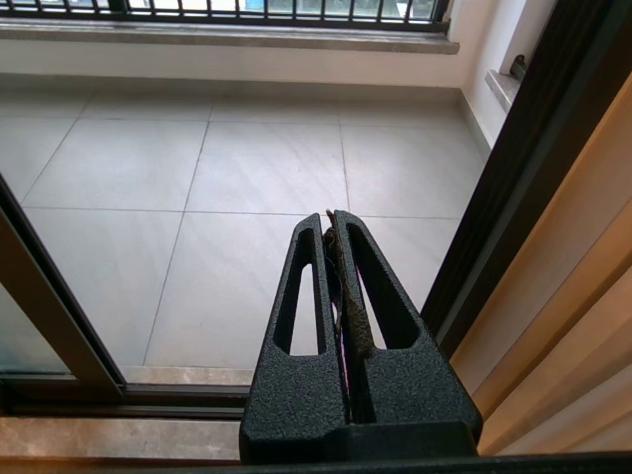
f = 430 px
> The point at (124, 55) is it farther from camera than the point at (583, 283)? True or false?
true
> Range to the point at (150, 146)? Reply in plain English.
Seen from the camera, the point at (150, 146) lies at a depth of 1708 mm.
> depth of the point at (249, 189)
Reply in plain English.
The picture puts the point at (249, 189) at a depth of 1576 mm.
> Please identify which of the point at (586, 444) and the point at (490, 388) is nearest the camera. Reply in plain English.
Depth-wise, of the point at (586, 444) and the point at (490, 388), the nearer is the point at (586, 444).
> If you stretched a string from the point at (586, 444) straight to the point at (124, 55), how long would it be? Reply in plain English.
The Euclidean distance from the point at (586, 444) to the point at (124, 55) measures 2084 mm.
